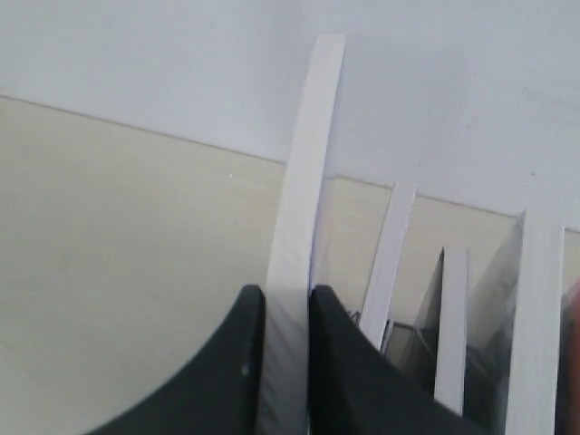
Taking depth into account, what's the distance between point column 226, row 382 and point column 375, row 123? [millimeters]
That's roughly 377 mm.
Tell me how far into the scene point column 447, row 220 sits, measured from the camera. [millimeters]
About 458 mm.
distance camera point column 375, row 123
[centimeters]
Around 42.4 cm.
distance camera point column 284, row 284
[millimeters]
109 mm, roughly.
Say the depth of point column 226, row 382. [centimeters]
Its depth is about 7.3 cm.
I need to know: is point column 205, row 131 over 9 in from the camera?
yep
